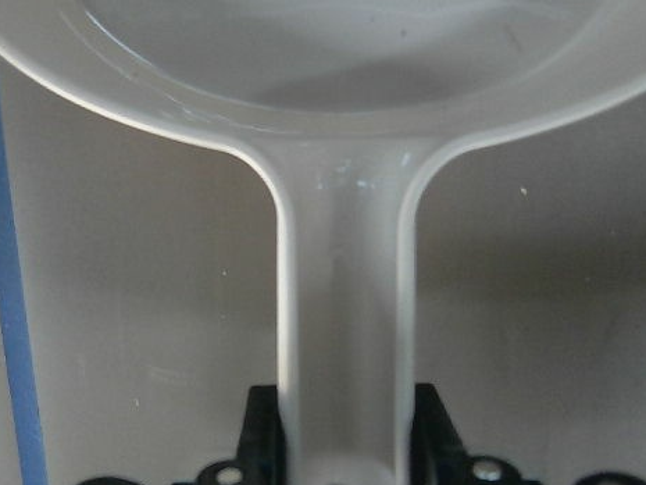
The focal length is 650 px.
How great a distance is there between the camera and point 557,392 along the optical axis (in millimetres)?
228

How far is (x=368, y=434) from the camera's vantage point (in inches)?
5.70

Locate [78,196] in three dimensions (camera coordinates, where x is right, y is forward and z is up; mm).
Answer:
(-82, 217, 15)

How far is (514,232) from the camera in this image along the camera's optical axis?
21.9 cm

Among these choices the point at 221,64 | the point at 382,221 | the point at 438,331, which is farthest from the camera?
the point at 438,331

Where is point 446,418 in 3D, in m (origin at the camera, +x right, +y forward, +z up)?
(0.026, 0.138, -0.038)

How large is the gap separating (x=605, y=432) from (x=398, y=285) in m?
0.132

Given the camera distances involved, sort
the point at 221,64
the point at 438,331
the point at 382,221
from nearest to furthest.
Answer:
1. the point at 382,221
2. the point at 221,64
3. the point at 438,331

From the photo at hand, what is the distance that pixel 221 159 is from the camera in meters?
0.215

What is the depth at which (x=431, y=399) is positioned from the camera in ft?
0.486

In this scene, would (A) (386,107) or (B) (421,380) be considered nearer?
(A) (386,107)

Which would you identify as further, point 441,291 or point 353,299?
point 441,291

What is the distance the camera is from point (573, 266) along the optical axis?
0.220m

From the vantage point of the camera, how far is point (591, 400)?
228 millimetres

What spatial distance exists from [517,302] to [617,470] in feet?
0.242

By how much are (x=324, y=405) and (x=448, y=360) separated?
9.2 cm

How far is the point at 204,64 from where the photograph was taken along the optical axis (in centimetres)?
20.2

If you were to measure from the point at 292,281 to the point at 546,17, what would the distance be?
0.120 meters

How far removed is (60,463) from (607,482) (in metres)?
0.197

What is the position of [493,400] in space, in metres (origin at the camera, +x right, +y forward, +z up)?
(0.060, 0.229, -0.056)

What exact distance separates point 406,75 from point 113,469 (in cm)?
17.3

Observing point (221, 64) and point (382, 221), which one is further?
point (221, 64)

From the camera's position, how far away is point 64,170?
21.6cm
